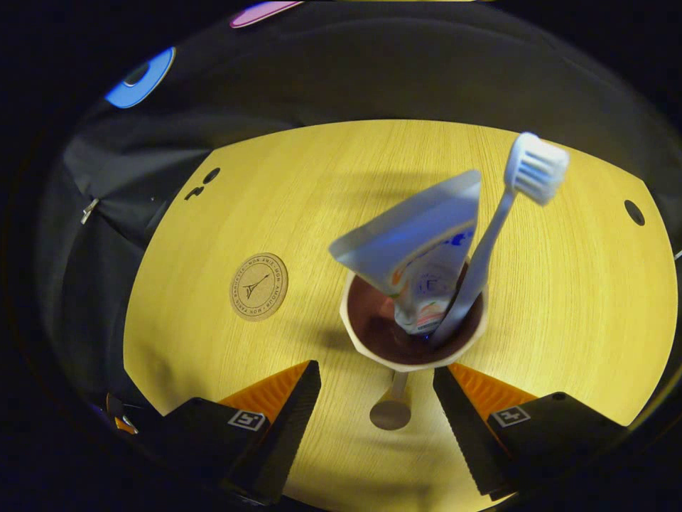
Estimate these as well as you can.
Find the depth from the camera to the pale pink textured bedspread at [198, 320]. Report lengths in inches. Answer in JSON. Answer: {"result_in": null}
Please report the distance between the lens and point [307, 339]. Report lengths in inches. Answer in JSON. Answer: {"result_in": 9.2}
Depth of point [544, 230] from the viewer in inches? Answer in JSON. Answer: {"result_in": 7.5}
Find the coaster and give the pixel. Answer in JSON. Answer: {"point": [258, 286]}
